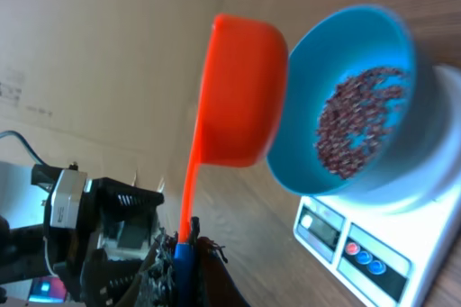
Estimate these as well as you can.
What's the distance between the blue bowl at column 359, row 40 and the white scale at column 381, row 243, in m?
Around 0.186 meters, point to point.
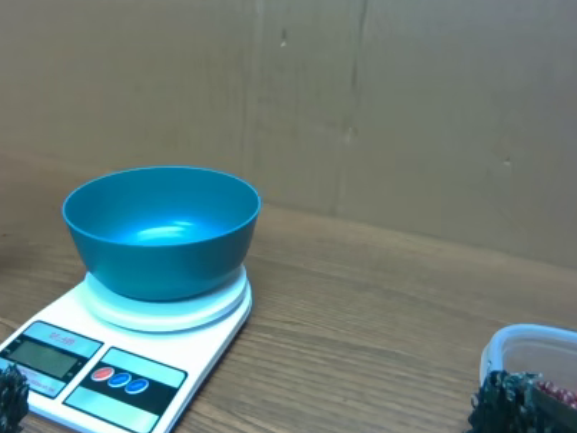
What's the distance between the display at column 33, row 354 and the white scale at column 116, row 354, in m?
Around 0.062 meters, point to point.
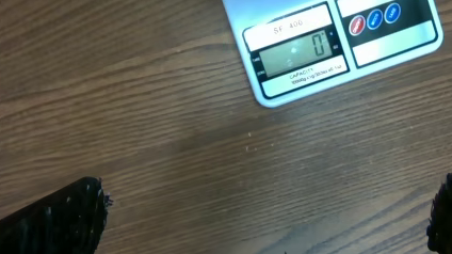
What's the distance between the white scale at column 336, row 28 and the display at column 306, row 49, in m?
Around 0.028 meters, point to point.
